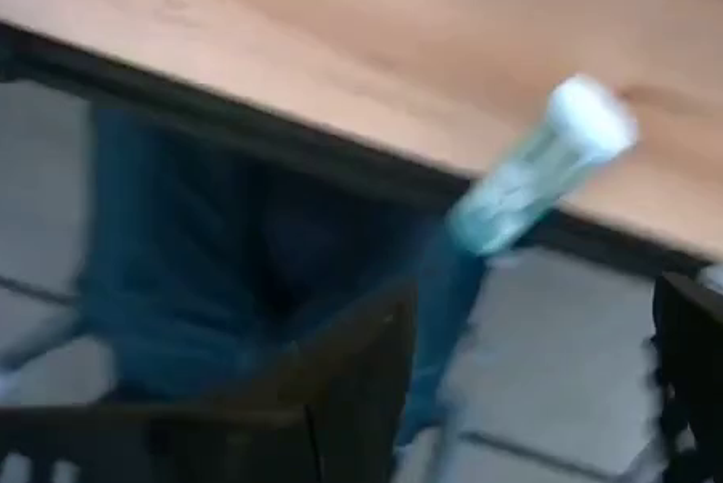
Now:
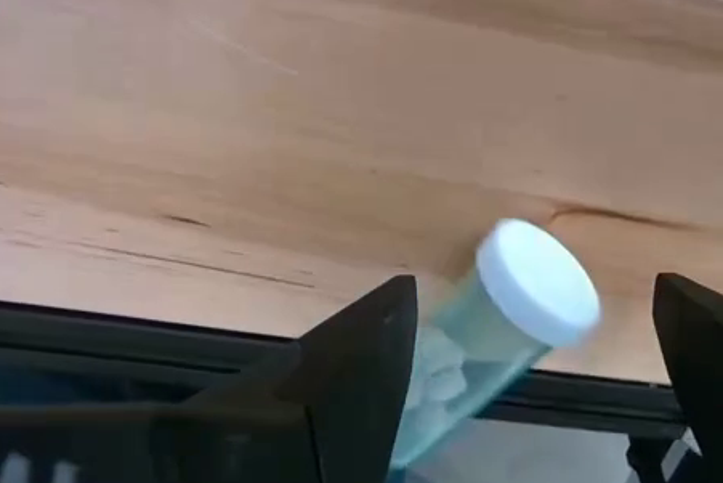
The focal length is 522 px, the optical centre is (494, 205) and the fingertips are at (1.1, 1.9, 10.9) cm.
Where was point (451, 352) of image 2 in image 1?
[530, 177]
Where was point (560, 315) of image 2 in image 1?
[601, 144]
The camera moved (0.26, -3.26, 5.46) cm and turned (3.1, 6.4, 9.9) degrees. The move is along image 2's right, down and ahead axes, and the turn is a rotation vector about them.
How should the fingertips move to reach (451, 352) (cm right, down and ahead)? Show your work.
Match in image 1: (530, 177)
Lens distortion: small
Corrected for the turn = (530, 177) rotated by (-3.1, -6.4, -9.9) degrees = (469, 204)
Disparity in y = 204 - 352 = -148 px
Pixels from centre = 204 - 205 = -1 px
Depth = (focal length × move down - pixels from centre × move ahead) / disparity = (522 × (-3.26) - (-1) × 5.46) / (-148) = (-1701.72 - (-5.46)) / (-148) = -1696.26 / (-148) = 11.5 cm
Right of the camera = (x - centre x) × depth / focal length = (451 - 494) × 11.5 / 522 = -0.9 cm
Down from the camera = (y - centre y) × depth / focal length = (352 - 205) × 11.5 / 522 = 3.2 cm
Offset = (right, down, depth) - fingertips = (-0.9, 3.2, 11.5) - (1.1, 1.9, 10.9) = (-2.0, 1.3, 0.6) cm
Is that point where the fingertips would close? maybe
